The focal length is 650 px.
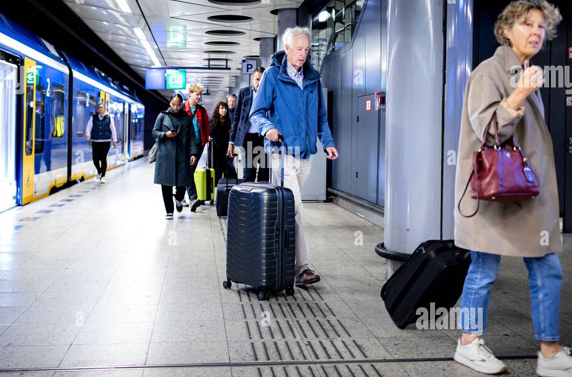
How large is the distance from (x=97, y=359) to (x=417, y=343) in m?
1.59

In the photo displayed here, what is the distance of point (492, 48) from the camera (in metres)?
7.21

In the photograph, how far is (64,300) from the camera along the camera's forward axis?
13.4ft

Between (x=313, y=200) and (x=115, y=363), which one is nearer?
(x=115, y=363)

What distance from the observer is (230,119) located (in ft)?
33.3

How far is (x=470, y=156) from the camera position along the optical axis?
9.24 ft

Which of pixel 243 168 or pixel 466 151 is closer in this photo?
pixel 466 151

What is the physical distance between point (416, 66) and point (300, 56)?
4.07 ft

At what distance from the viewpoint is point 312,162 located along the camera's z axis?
34.7ft

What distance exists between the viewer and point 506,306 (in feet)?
13.4

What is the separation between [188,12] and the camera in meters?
12.6

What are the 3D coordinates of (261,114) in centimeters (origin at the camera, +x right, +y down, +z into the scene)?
(-16, -50, 438)

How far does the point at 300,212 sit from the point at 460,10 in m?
2.10

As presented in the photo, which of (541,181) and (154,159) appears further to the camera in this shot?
(154,159)

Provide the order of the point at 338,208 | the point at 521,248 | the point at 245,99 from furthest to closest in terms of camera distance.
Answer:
the point at 338,208, the point at 245,99, the point at 521,248

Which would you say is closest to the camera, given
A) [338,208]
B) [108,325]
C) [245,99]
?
[108,325]

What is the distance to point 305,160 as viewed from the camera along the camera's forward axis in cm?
448

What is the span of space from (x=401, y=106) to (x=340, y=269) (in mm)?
1408

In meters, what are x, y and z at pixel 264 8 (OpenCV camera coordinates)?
(-0.40, -3.45, 12.36)

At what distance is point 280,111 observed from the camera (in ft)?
14.5

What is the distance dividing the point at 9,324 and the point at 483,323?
98.6 inches

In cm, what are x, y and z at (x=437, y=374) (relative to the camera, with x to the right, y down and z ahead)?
(67, 82, 287)

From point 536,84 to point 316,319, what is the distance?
192 centimetres
